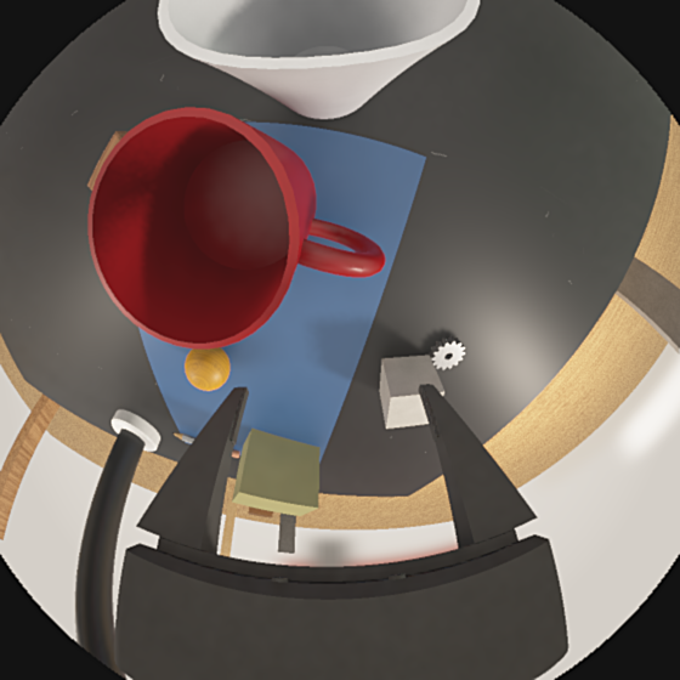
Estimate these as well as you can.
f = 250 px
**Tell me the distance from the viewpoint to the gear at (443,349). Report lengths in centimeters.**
Close to 20.0 cm.

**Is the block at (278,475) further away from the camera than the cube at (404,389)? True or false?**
true

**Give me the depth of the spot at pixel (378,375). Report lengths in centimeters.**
I'd say 22.8 cm.

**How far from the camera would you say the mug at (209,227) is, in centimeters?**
13.5 cm.

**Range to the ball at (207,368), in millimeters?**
Roughly 170 mm.

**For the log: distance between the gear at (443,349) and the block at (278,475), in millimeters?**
It comes to 220 mm.

